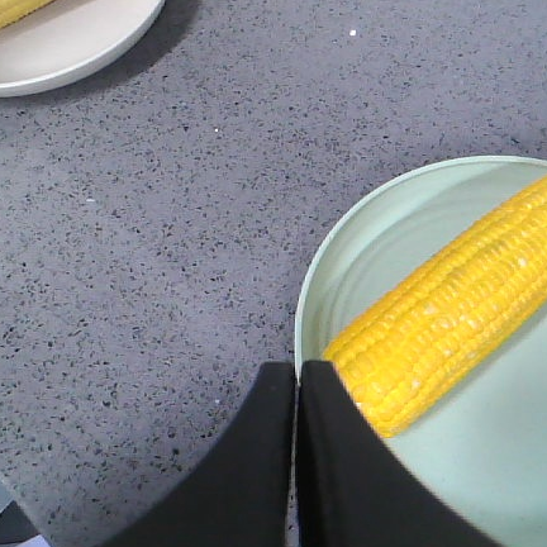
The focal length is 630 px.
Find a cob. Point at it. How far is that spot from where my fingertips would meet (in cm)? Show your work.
Where the fingertips would meet: pixel (299, 405), depth ≈ 12.0 cm
Cob: pixel (415, 343), depth ≈ 24.9 cm
Forward = object depth − fingertip depth = 24.9 − 12.0 = 12.9 cm
Right of the fingertips ≈ 4.6 cm
Down from the fingertips ≈ 0.8 cm
Distance = √(forward² + right² + down²) = √(12.9² + 4.6² + 0.8²) = 13.7 cm
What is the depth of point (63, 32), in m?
0.40
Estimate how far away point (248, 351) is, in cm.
30.2
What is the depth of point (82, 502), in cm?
27.4
